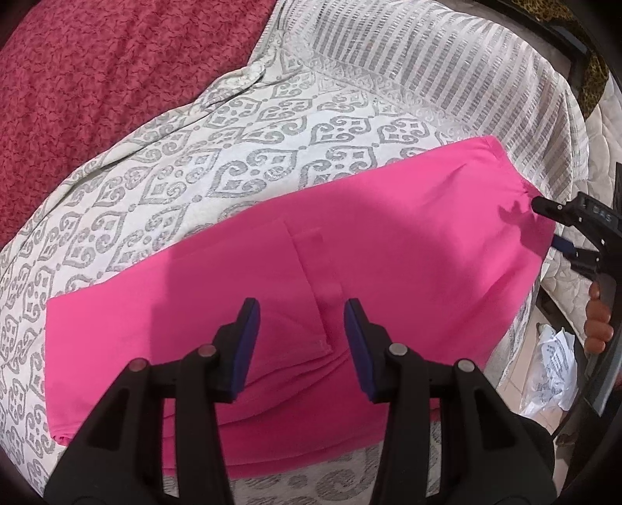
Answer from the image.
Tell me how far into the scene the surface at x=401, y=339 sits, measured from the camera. Roughly 13.1 centimeters.
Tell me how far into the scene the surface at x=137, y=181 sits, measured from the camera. 25.1 centimeters or so.
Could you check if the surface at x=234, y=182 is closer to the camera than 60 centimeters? yes
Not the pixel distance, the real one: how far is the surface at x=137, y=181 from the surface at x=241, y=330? Roughly 28.2 centimeters.
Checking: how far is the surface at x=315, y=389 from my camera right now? Its depth is about 11.7 centimeters.
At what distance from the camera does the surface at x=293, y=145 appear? Somewhere near 27.8 centimeters.
